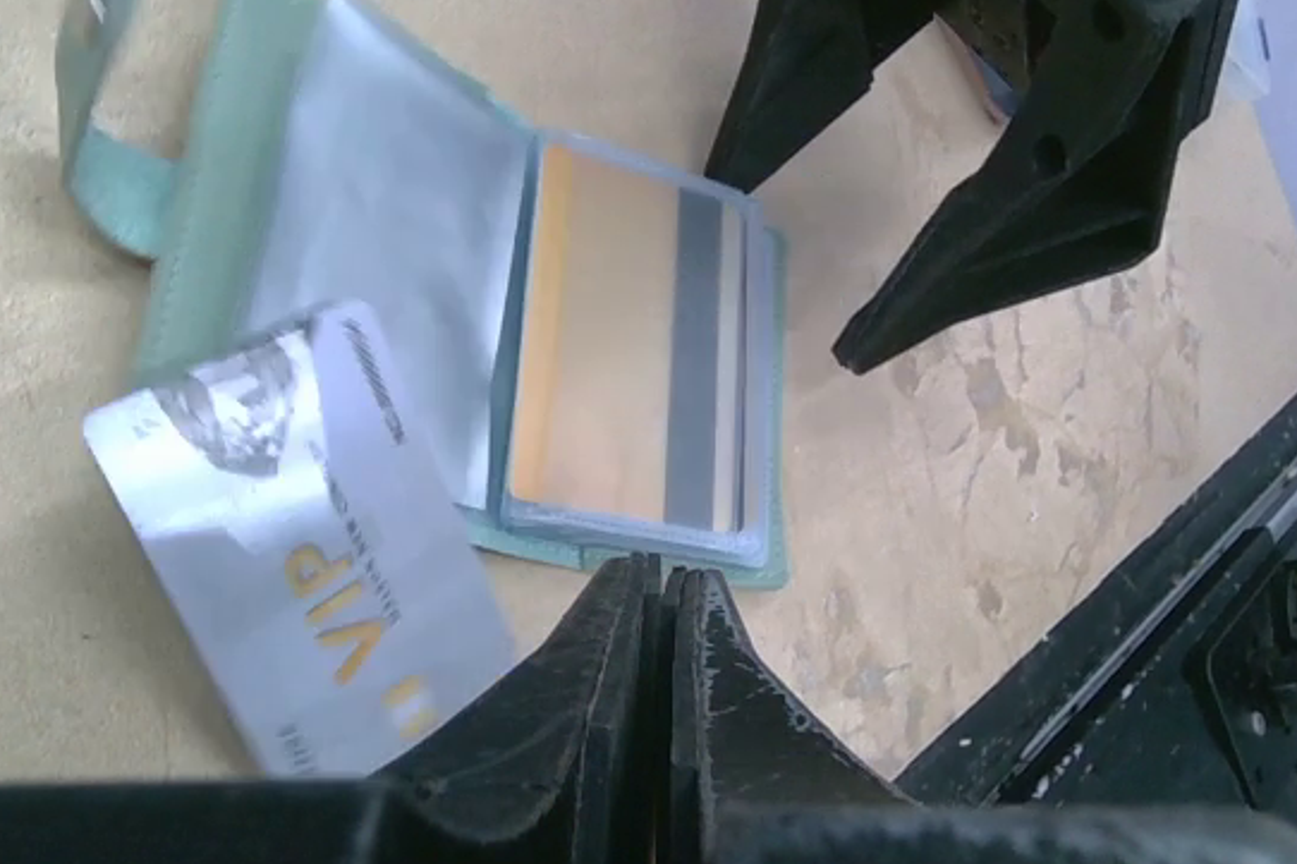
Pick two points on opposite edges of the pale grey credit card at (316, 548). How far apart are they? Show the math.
Physical size ≈ 4.9 cm
Edge pixels: (182, 616), (443, 485)
Size in pixels = √((443 − 182)² + (616 − 485)²) = 292 px
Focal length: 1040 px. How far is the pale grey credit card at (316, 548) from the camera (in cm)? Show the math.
Depth = focal length × physical size ÷ size in pixels = 1040 × 4.9 ÷ 292 = 17.5 cm
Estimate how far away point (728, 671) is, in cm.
9.8
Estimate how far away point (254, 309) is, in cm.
18.1
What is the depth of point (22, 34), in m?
0.187
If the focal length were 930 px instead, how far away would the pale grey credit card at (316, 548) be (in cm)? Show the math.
Depth = focal length × physical size ÷ size in pixels = 930 × 4.9 ÷ 292 = 15.6 cm
